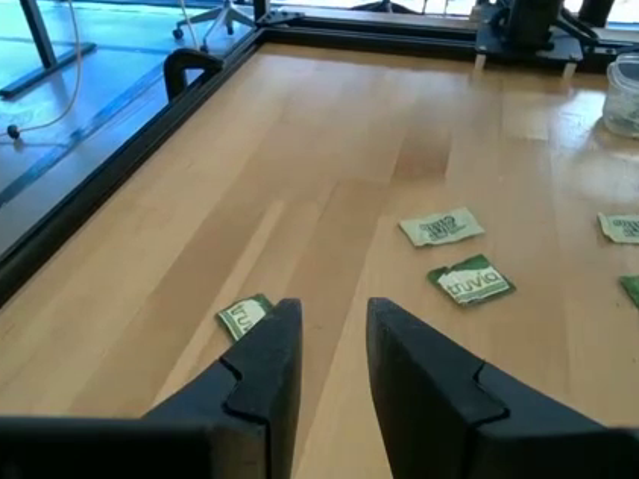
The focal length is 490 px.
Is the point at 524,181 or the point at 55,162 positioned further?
the point at 55,162

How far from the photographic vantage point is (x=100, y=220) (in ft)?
1.354

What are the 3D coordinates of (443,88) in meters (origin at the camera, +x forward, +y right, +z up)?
(0.616, 0.151, 0.185)

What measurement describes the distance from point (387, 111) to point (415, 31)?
210 mm

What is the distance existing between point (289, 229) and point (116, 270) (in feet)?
0.465

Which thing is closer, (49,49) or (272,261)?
(272,261)

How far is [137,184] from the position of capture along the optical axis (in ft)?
1.497

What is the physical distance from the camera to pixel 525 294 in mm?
361

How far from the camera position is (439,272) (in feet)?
1.228

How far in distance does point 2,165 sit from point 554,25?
2079 mm

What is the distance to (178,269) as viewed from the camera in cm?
37.0

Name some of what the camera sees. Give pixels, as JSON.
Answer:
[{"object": "packet", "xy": [243, 317]}]

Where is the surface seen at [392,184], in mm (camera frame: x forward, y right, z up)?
(463, 66, 51)

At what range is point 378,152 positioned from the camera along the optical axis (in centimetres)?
50.5

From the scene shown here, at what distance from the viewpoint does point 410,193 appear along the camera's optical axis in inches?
17.74

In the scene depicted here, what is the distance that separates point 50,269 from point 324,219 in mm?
224

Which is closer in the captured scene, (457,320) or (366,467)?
(366,467)

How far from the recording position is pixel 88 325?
325 mm
